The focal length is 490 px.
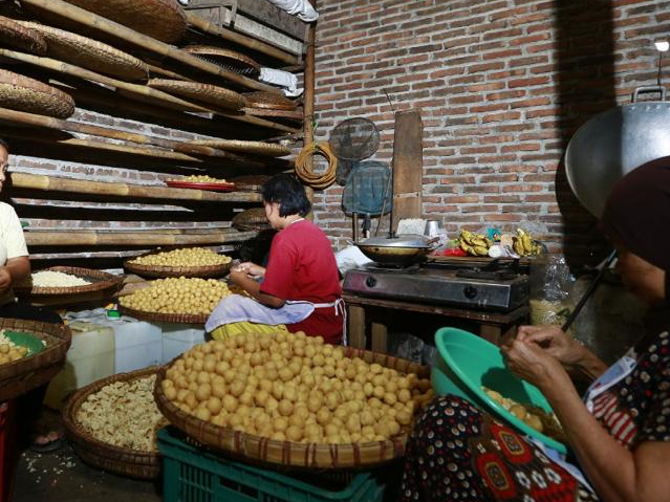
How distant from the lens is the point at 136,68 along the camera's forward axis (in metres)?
3.56

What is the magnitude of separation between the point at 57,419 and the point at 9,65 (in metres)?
2.66

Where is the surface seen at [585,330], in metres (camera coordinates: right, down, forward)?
(1.66, 0.52, 3.62)

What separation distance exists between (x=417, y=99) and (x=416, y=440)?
4107 mm

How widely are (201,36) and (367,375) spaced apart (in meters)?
4.06

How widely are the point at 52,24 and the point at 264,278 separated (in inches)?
100

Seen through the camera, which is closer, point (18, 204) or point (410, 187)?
point (18, 204)

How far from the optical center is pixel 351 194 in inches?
207

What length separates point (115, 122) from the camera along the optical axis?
425 cm

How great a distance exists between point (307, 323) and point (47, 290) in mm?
1737

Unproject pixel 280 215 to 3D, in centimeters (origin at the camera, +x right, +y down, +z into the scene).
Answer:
(-38, -25, 328)

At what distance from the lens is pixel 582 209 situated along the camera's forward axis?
4370 millimetres

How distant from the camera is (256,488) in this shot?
1.49 m

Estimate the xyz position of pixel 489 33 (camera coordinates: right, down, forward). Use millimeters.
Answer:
(1424, -2067, 4674)

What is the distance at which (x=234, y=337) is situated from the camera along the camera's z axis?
2.24 meters

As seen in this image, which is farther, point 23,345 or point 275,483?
point 23,345

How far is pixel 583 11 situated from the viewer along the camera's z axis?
4.31 metres

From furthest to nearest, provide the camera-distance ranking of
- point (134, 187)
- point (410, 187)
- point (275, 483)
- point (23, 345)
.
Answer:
point (410, 187) > point (134, 187) > point (23, 345) > point (275, 483)

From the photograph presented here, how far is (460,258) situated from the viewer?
399 centimetres

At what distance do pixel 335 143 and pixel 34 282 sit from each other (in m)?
3.40

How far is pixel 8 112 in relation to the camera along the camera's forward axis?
2.90 m

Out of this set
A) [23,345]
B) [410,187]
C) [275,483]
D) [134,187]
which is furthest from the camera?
[410,187]

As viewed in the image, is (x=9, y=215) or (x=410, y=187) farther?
(x=410, y=187)
